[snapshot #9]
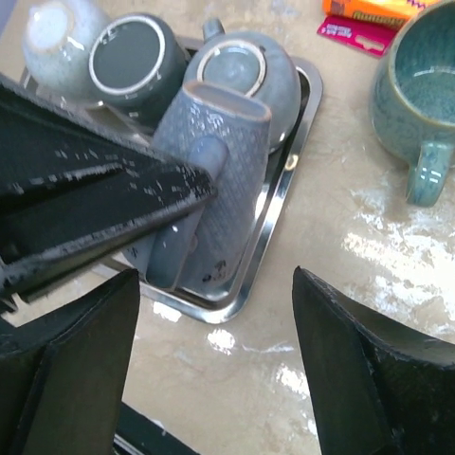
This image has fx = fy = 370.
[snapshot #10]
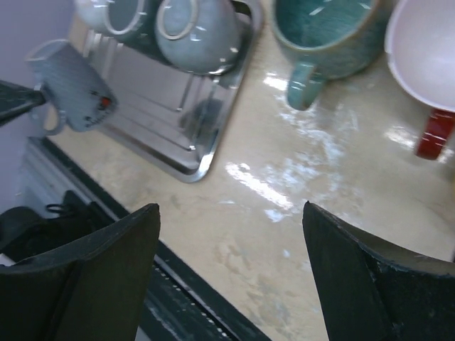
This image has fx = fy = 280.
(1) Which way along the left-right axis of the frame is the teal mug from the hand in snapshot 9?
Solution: Right.
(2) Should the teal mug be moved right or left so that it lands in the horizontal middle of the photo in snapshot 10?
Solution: Left.
